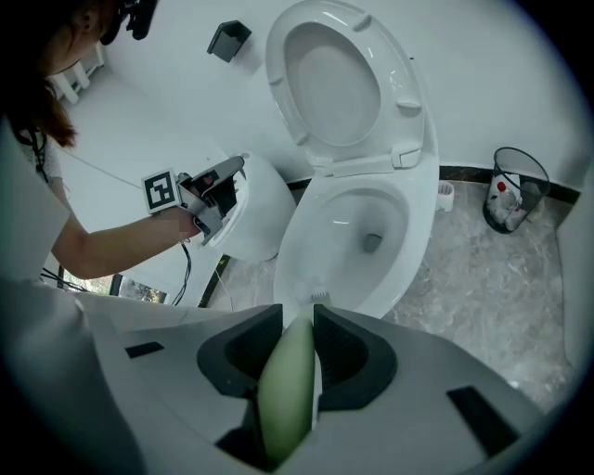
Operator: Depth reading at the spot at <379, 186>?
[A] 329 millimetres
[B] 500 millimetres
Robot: [A] 329 millimetres
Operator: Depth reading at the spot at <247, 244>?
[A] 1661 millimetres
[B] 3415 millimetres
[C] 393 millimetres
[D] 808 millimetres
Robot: [D] 808 millimetres
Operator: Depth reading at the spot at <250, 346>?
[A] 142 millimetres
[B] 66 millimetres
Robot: [B] 66 millimetres
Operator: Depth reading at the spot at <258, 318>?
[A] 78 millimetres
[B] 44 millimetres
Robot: [A] 78 millimetres
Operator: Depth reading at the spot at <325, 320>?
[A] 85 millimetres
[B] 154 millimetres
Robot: [A] 85 millimetres
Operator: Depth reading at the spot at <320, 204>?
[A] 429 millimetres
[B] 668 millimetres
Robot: [A] 429 millimetres
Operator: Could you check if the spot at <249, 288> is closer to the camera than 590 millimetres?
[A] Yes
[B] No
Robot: [B] No
